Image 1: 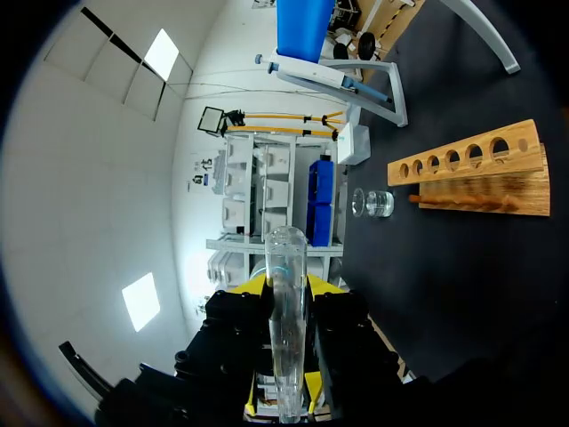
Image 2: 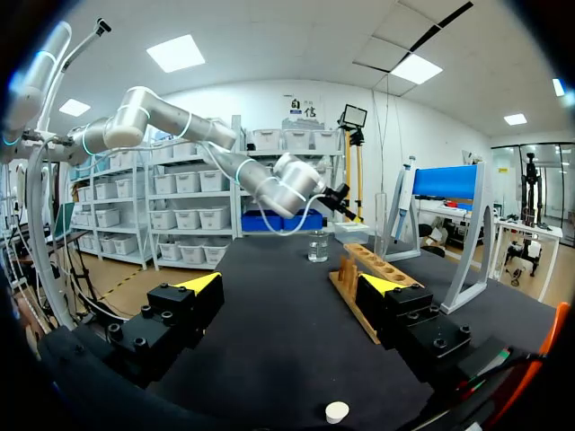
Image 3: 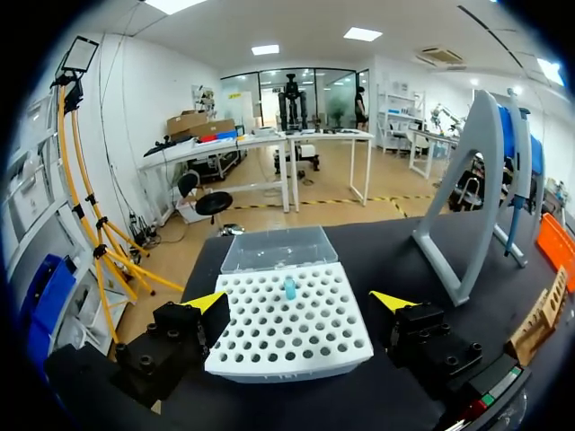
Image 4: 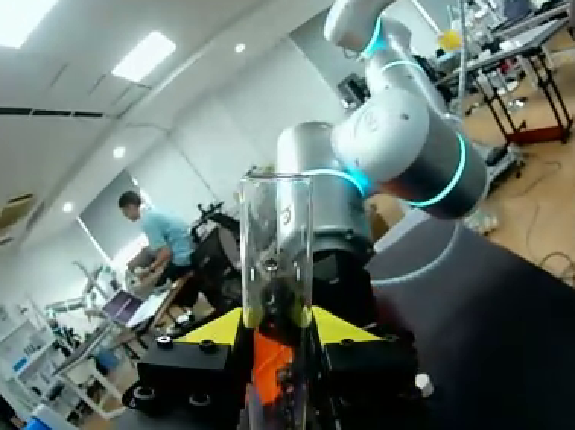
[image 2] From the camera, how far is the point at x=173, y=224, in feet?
Approx. 6.6 feet
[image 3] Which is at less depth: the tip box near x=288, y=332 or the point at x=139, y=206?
The tip box near x=288, y=332
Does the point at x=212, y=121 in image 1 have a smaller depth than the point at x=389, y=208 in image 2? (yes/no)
Yes
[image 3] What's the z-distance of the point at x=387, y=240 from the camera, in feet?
Approx. 1.0 feet
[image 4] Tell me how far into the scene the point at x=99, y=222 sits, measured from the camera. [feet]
Approx. 17.9 feet
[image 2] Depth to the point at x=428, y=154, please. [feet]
Approx. 8.7 feet
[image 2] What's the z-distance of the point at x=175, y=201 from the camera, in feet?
Approx. 7.8 feet
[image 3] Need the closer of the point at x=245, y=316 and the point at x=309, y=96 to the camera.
The point at x=245, y=316
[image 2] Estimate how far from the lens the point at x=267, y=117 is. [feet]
Approx. 7.8 feet
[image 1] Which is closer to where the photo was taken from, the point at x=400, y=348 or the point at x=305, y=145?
The point at x=400, y=348
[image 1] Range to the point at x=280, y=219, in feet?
Approx. 5.9 feet
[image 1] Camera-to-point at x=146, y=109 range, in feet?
Approx. 4.9 feet
